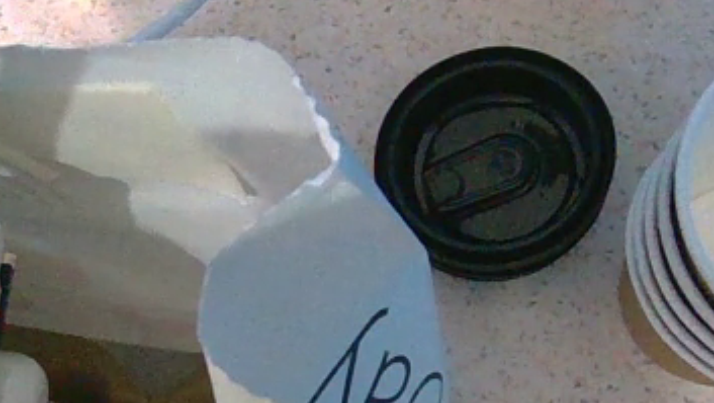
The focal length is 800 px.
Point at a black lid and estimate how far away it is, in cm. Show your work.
Position in the image: (498, 146)
Edge pixels: (438, 65), (565, 251)
Size in pixels = sqrt((565 - 438)^2 + (251 - 65)^2) = 225 px
Physical size ≈ 8.9 cm
Distance from the camera = focal length * physical size / size in pixels = 800 * 8.9 / 225 = 31.6 cm
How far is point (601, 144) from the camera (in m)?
0.289
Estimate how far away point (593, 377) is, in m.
0.315
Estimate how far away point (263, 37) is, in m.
0.386
